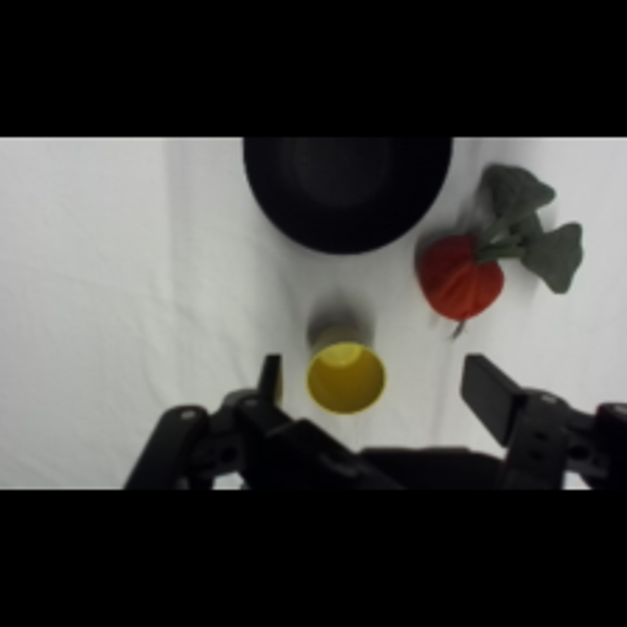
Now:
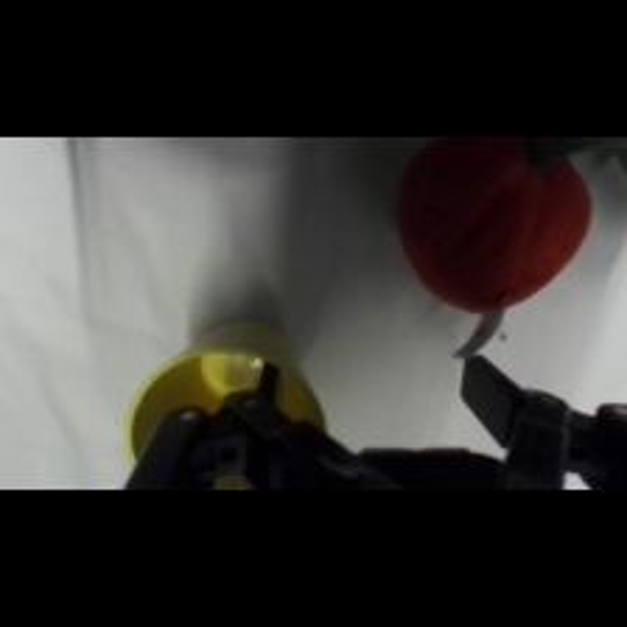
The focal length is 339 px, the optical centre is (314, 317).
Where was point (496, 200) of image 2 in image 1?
[458, 276]
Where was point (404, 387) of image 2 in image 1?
[422, 357]
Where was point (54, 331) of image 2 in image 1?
[245, 332]
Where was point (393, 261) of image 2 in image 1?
[415, 292]
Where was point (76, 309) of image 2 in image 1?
[257, 320]
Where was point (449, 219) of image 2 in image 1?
[440, 282]
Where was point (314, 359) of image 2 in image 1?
[375, 343]
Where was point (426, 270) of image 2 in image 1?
[431, 301]
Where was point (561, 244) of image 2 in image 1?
[488, 291]
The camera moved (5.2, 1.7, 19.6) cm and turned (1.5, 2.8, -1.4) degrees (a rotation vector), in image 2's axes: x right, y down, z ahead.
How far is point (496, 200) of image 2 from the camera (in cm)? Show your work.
In image 1: (458, 276)
Lens distortion: small
With the camera's turn undone = (458, 276) rotated by (-1.5, -2.8, 1.4) degrees = (439, 289)
Disparity in y = 289 − 200 = 89 px
Pixels from centre = 289 − 317 = -28 px
Depth = (focal length × move down − pixels from centre × move ahead) ÷ disparity = (339 × 1.7 − (-28) × 19.6) ÷ 89 = (576.3 − (-548.8)) ÷ 89 = 1125.1 ÷ 89 = 12.6 cm
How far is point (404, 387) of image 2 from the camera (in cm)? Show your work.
In image 1: (422, 357)
Lens distortion: small
With the camera's turn undone = (422, 357) rotated by (-1.5, -2.8, 1.4) degrees = (403, 368)
Disparity in y = 368 − 387 = -19 px
Pixels from centre = 368 − 317 = 51 px
Depth = (focal length × move down − pixels from centre × move ahead) ÷ disparity = (339 × 1.7 − 51 × 19.6) ÷ (-19) = (576.3 − 999.6) ÷ (-19) = -423.3 ÷ (-19) = 22.3 cm
